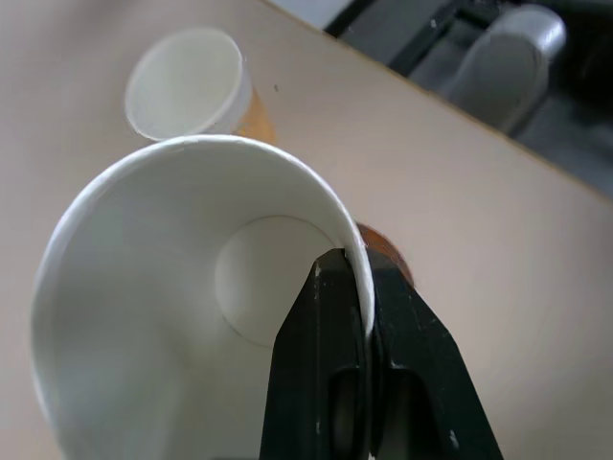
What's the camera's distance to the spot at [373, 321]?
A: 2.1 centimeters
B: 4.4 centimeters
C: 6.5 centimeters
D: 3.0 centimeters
C: 6.5 centimeters

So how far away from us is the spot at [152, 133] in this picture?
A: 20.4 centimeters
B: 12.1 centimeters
A: 20.4 centimeters

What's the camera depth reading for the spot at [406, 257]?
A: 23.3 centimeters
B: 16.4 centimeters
A: 23.3 centimeters

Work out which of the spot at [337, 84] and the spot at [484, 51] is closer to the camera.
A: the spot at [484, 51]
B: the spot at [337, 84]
B: the spot at [337, 84]

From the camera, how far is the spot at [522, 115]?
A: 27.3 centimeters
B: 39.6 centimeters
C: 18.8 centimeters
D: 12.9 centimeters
B: 39.6 centimeters

